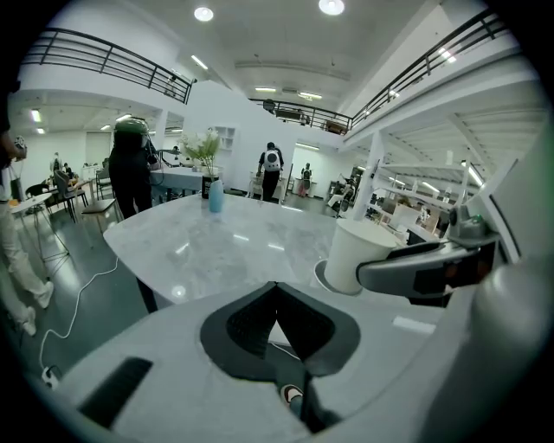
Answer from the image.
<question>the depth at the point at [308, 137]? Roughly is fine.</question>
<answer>About 173 in.</answer>
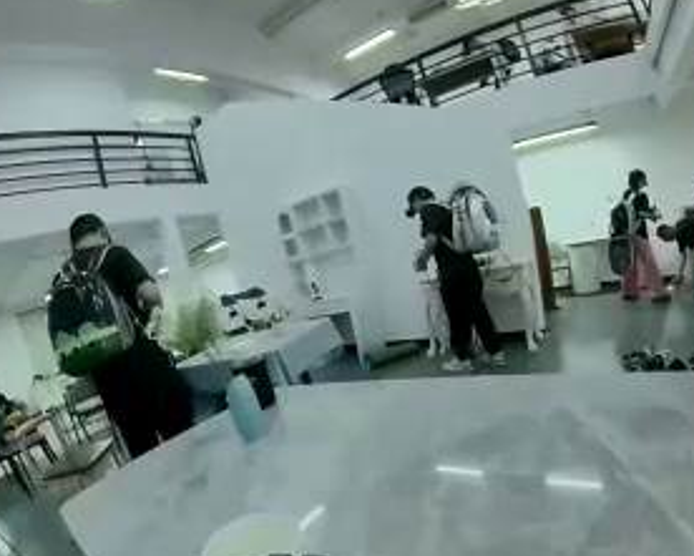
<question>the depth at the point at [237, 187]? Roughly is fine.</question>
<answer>About 195 in.</answer>
